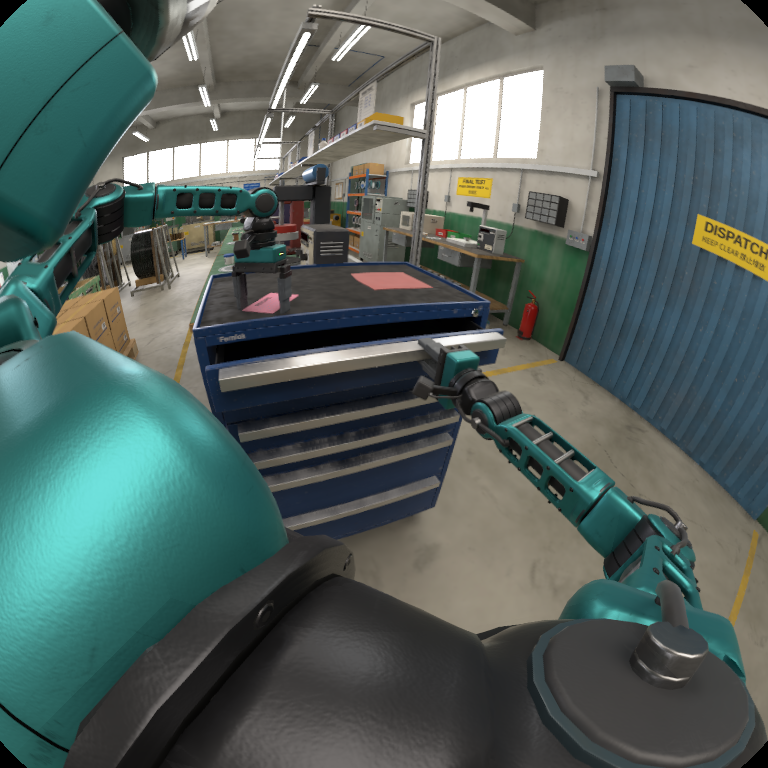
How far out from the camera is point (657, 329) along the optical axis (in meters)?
1.807

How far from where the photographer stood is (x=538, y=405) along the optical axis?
6.902 ft

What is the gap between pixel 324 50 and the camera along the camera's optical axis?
2954 millimetres

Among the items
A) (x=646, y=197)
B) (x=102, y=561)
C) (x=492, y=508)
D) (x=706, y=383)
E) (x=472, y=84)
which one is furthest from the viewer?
(x=472, y=84)

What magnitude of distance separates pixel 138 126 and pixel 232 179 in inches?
146.25

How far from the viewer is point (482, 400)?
0.427m

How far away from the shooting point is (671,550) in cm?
15.2

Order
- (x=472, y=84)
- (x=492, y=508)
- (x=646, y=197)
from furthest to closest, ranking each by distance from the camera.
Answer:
1. (x=472, y=84)
2. (x=646, y=197)
3. (x=492, y=508)

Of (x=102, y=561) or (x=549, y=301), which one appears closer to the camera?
(x=102, y=561)

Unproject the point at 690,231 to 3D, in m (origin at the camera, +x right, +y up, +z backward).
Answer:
(2.234, 1.111, -1.324)

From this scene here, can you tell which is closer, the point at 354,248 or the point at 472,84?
the point at 472,84

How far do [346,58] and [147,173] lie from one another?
21.667 ft

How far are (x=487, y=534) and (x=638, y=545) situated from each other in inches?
45.99

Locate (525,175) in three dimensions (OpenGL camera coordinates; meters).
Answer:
(1.530, 2.255, -2.662)

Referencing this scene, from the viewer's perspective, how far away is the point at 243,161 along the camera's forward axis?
706.5cm

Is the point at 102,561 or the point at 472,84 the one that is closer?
the point at 102,561

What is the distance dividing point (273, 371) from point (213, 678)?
19.05 inches

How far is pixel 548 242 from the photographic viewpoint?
105.72 inches

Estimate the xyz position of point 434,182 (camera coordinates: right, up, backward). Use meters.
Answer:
(0.771, 3.078, -4.113)

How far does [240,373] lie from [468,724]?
1.649 feet

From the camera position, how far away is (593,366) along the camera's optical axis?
2.463 metres

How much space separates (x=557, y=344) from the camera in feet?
9.447

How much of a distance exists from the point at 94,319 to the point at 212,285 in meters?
1.690
